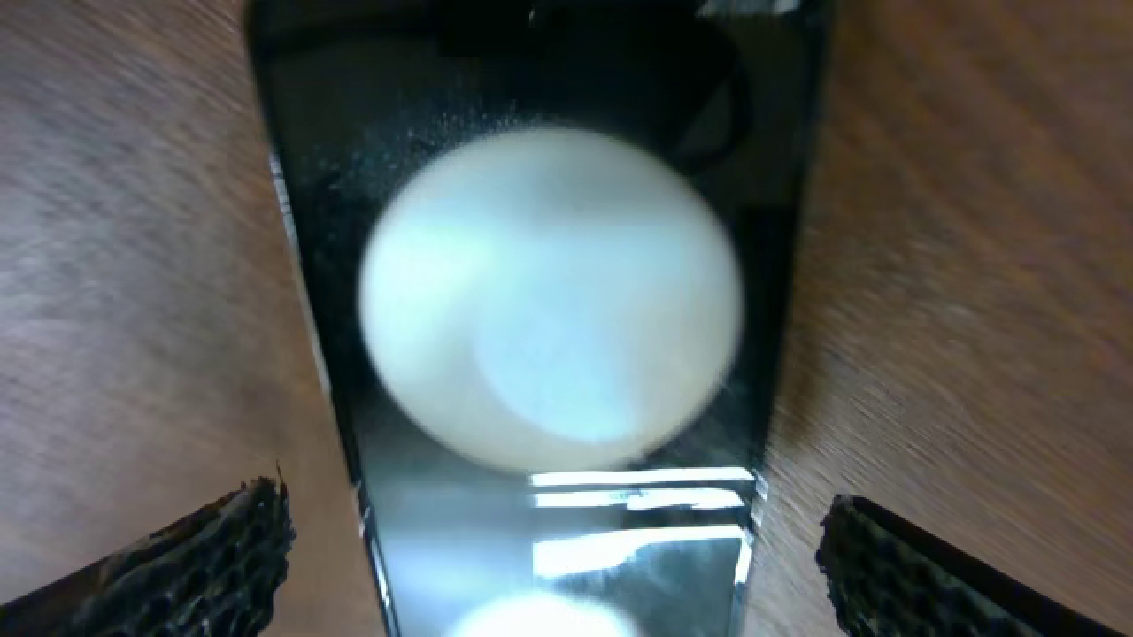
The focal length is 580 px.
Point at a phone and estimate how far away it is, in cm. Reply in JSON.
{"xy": [395, 78], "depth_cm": 7.6}
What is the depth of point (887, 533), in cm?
8.3
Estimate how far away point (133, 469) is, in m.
0.105
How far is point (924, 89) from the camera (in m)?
0.080
